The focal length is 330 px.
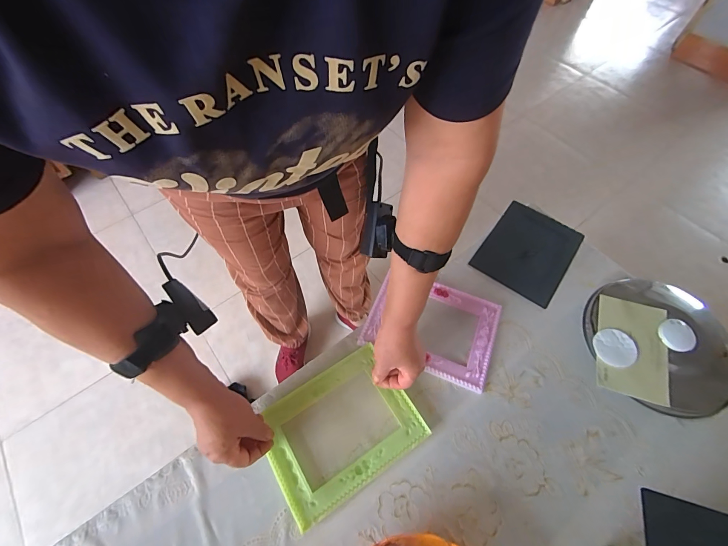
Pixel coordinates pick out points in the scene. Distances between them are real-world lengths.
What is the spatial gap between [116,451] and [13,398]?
37.7 cm

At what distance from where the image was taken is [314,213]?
2.130ft

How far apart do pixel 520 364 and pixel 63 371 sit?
130.5 centimetres

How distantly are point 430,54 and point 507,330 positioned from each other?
472mm

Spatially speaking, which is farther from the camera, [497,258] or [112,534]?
[497,258]

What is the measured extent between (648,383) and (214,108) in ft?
2.04

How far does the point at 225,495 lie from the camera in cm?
44.4

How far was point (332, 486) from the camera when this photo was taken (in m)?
0.44

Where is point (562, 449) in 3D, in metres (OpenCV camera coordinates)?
(0.287, 0.256, 0.475)

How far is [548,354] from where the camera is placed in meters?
0.54

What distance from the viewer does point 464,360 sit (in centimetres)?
52.8

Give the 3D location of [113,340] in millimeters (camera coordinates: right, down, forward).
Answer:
(-236, 64, 308)

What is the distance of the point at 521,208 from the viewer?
0.69 m

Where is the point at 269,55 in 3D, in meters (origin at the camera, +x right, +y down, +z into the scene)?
(-0.053, -0.123, 0.185)

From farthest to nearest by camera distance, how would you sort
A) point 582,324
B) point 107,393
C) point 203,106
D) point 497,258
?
point 107,393 → point 497,258 → point 582,324 → point 203,106

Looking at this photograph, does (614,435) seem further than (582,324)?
No

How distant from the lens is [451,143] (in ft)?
0.94

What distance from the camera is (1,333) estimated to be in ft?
3.46

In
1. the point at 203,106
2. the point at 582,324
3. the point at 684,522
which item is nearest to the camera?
the point at 203,106

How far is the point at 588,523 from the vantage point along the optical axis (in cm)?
43.2

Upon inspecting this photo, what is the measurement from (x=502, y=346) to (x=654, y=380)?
8.12 inches

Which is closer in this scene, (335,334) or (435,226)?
(435,226)

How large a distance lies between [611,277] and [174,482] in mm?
789
